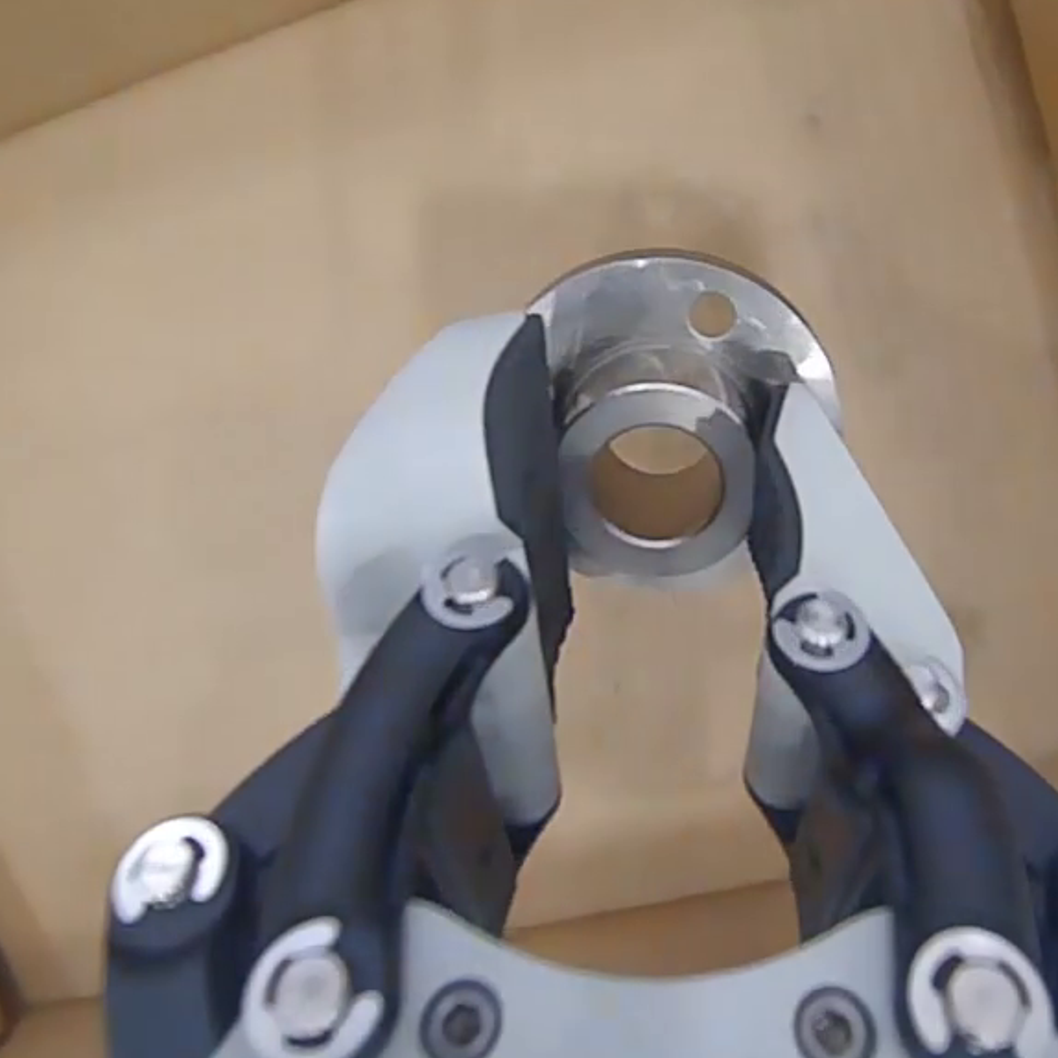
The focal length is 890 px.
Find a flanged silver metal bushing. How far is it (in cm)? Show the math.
Location: (657, 341)
Edge pixels: (668, 253), (718, 563)
Size in the image = √((718 − 668)² + (563 − 253)²) = 314 px
Actual size ≈ 4.9 cm
Distance from the camera = focal length × actual size / size in the image = 890 × 4.9 / 314 = 13.9 cm
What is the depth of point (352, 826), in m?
0.07
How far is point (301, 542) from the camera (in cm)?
18.9
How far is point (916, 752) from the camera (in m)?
0.08
